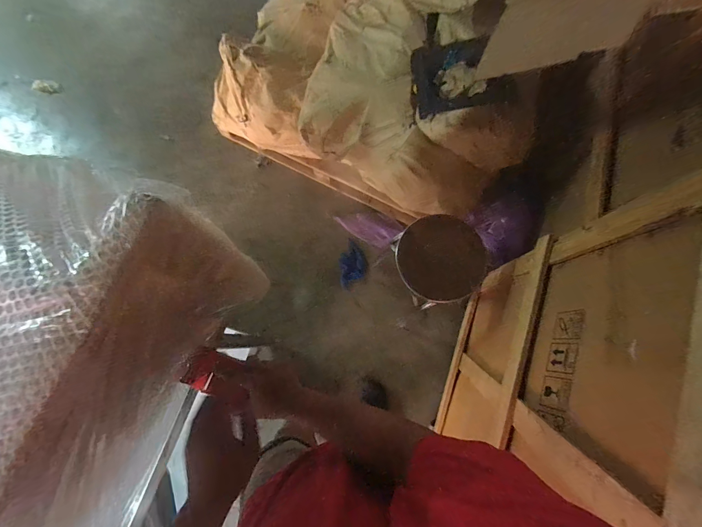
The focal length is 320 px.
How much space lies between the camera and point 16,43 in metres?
1.772

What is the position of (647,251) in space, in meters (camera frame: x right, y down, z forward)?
(0.545, -0.023, 0.591)

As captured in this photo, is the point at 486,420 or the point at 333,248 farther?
the point at 333,248

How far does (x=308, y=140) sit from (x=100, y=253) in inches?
37.46

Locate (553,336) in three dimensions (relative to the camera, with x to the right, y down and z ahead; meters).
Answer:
(0.475, 0.172, 0.754)

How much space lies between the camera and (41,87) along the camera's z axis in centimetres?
165.0

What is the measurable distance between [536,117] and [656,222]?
52.2 cm

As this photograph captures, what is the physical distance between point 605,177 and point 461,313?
2.209 feet

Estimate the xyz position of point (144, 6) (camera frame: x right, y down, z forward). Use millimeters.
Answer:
(-1158, -1438, 1797)

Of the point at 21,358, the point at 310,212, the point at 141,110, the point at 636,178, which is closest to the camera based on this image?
the point at 21,358

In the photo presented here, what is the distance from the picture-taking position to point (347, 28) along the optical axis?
1201mm

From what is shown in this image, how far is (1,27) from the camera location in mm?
1789

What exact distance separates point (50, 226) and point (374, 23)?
49.90 inches

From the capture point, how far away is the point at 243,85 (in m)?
1.274

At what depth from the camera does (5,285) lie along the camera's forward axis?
0.285 metres

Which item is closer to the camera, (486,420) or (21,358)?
(21,358)

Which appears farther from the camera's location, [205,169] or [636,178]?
[205,169]

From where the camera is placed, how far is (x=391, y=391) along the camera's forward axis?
1325 millimetres

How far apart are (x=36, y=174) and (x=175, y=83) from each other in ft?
5.259

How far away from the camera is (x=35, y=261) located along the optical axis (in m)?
0.291

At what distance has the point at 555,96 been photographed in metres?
0.907

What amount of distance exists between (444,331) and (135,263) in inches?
48.69

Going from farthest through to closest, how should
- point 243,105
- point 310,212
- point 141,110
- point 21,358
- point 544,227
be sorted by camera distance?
point 141,110, point 310,212, point 243,105, point 544,227, point 21,358
